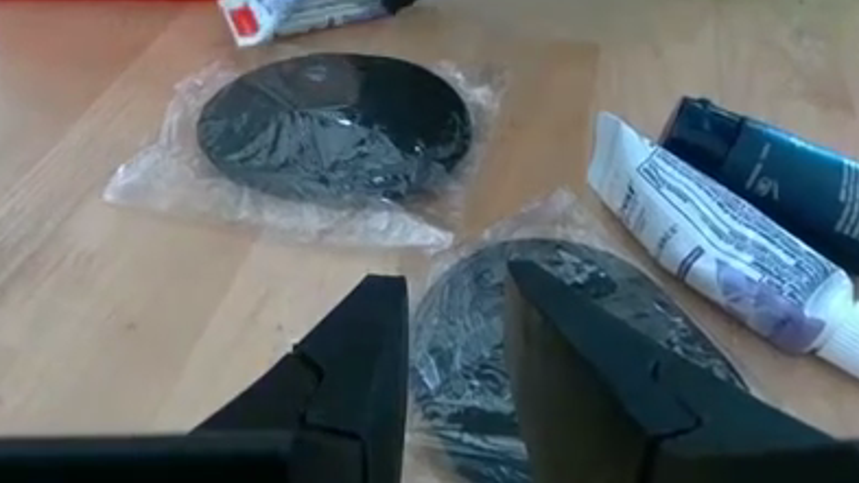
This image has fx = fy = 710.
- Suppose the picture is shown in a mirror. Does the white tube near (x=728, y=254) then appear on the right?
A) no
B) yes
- A
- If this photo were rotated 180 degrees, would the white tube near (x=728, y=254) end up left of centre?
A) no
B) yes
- B
